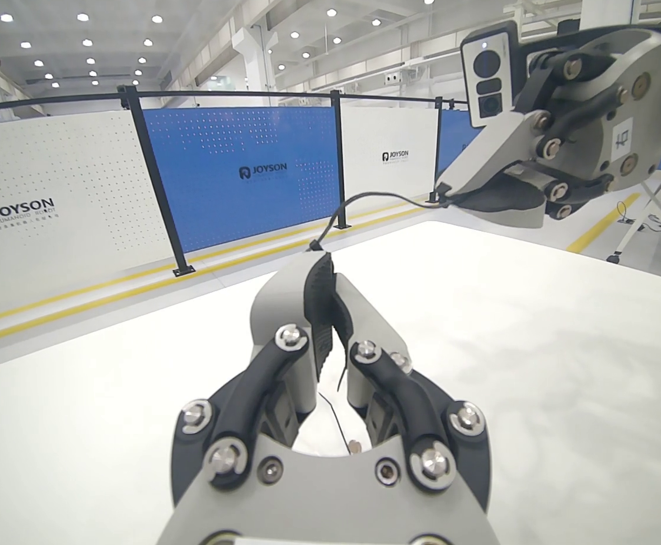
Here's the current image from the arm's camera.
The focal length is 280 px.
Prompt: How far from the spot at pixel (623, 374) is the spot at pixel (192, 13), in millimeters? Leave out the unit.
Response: 6395

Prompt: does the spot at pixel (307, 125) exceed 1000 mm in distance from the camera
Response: Yes

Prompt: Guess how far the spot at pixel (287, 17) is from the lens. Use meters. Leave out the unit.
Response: 4.501

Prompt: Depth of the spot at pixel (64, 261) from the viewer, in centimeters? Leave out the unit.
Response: 158.5

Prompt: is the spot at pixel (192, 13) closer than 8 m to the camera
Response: Yes

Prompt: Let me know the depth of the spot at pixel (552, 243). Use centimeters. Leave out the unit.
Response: 213.5

